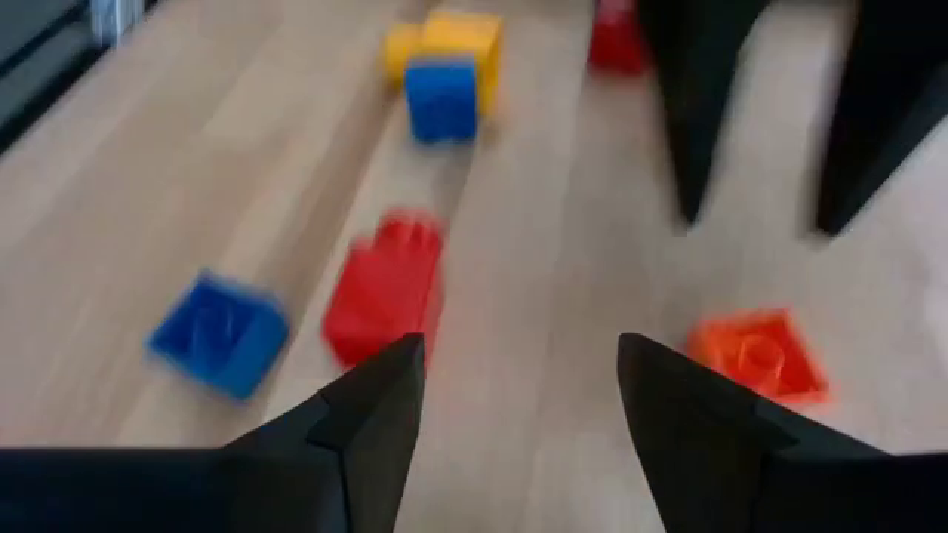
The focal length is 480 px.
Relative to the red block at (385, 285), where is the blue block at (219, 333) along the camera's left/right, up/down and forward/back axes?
0.057 m to the left / 0.017 m down / 0.006 m forward
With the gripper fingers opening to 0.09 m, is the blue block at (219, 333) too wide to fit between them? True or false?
false
